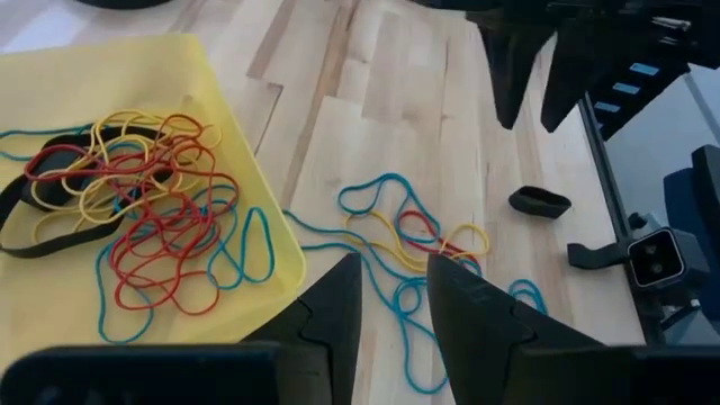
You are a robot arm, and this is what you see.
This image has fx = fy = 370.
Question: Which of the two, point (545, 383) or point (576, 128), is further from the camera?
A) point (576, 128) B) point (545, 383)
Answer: A)

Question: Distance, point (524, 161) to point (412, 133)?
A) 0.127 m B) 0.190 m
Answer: A)

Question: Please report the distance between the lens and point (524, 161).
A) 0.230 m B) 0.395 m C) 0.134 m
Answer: B)

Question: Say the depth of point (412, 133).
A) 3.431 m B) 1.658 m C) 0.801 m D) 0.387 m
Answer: D)

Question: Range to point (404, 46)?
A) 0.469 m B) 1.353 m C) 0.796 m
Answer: A)

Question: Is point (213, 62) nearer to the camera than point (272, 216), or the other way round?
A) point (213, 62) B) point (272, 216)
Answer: B)

